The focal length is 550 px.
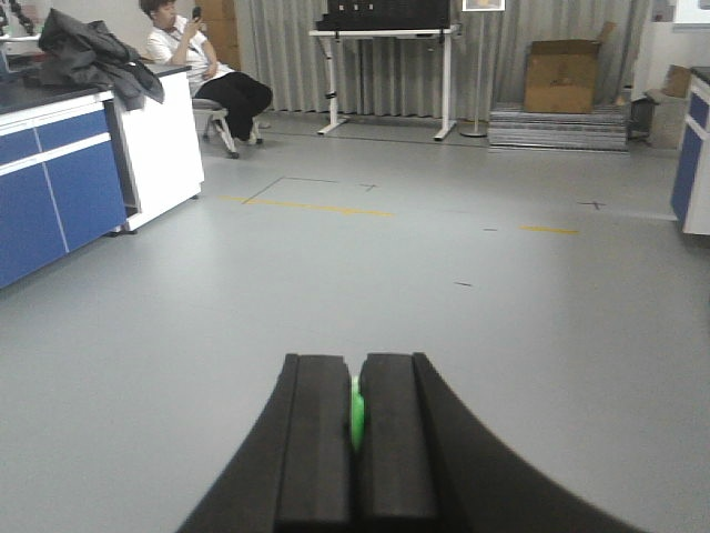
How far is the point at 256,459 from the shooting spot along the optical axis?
87mm

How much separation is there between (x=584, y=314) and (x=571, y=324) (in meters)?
0.093

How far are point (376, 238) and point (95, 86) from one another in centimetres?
144.7

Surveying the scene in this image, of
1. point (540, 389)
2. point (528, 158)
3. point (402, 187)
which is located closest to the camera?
point (540, 389)

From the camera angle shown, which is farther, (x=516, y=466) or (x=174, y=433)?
(x=174, y=433)

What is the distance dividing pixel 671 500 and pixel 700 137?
1656 millimetres

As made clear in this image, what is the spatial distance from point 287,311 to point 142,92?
1.381 meters

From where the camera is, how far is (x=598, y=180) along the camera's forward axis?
11.049ft

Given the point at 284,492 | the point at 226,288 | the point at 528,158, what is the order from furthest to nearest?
the point at 528,158
the point at 226,288
the point at 284,492

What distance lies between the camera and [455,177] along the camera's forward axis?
3514mm

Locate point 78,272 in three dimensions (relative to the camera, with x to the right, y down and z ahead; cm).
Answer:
(-121.8, 10.9, 245.0)

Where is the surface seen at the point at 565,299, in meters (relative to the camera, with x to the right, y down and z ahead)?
(0.809, 0.195, 2.100)

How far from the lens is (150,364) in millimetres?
1806

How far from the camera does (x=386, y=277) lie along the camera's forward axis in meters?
2.300

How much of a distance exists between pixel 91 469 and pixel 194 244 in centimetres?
139.8

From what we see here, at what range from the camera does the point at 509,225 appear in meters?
2.764

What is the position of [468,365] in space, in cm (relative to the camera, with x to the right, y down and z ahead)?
(36.6, 37.4, 174.2)

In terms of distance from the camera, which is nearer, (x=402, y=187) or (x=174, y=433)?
(x=174, y=433)

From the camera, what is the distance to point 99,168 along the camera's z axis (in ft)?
8.382

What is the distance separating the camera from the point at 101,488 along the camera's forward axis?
135.5 centimetres

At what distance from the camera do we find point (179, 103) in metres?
3.020

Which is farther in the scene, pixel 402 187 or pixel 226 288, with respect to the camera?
pixel 402 187

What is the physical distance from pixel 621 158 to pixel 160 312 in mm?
3200
